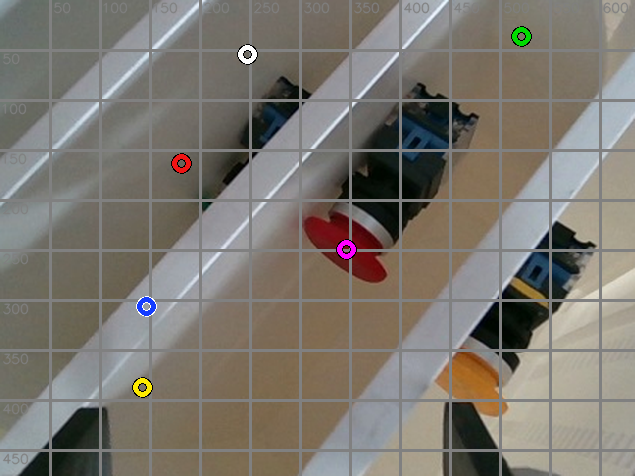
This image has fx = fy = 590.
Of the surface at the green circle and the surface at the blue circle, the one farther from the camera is the surface at the green circle.
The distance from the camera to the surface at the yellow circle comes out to 0.189 m.
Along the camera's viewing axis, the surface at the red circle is 0.257 m out.
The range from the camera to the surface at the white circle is 0.239 m.
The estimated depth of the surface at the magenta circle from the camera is 0.223 m.
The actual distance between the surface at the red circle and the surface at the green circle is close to 0.157 m.
